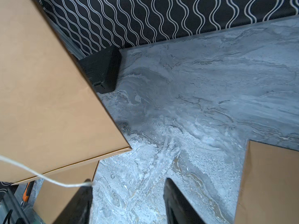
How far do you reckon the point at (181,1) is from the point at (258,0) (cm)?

About 18.7 centimetres.

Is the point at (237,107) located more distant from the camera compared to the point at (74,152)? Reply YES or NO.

YES

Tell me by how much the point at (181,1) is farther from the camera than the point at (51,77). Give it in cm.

Estimated 32.2 centimetres.

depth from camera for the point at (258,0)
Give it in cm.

The camera is 38.9 centimetres from the point at (258,0).

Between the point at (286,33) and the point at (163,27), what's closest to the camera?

Pretty sure it's the point at (286,33).

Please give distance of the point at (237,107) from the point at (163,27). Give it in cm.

Looks like 36.4 centimetres.

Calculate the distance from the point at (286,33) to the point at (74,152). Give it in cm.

About 51.3 centimetres, straight-line.

